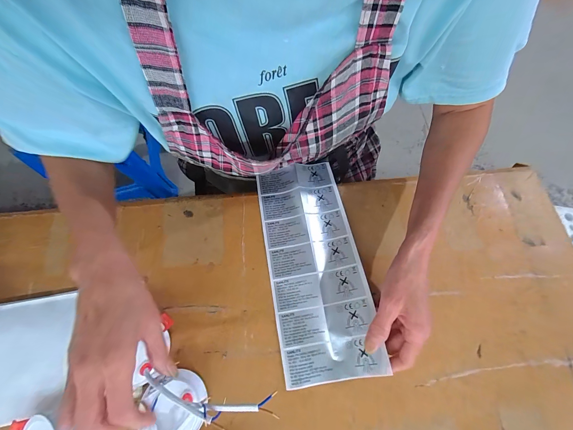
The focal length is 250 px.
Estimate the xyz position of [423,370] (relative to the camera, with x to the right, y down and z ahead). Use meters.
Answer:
(0.170, 0.193, 0.306)

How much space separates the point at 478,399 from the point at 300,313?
23.6 cm

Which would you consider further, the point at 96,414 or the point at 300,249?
the point at 300,249

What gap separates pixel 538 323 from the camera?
1.065 feet

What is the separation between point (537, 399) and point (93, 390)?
478 millimetres

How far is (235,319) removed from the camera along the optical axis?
0.320m

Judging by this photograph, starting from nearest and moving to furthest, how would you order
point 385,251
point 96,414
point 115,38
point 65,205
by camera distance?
point 115,38 → point 96,414 → point 65,205 → point 385,251

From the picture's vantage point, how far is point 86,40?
16.4 centimetres

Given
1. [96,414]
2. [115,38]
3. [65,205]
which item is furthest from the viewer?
[65,205]

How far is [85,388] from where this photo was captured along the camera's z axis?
0.191 meters

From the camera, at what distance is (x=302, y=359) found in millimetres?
302

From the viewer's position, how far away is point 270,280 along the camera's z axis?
335 millimetres

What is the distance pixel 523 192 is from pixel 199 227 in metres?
0.509

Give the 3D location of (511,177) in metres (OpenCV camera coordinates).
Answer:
(0.368, -0.062, 0.402)

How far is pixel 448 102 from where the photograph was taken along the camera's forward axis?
1.011 ft

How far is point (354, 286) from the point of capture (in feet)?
1.059

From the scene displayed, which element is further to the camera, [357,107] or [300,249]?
[300,249]

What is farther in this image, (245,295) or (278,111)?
(245,295)

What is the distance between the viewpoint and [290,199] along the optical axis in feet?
1.217

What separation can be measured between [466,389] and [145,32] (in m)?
0.481

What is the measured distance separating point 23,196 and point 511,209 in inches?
75.38

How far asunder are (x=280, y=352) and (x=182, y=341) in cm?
12.3

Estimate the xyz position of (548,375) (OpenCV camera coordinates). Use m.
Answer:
(0.329, 0.202, 0.308)
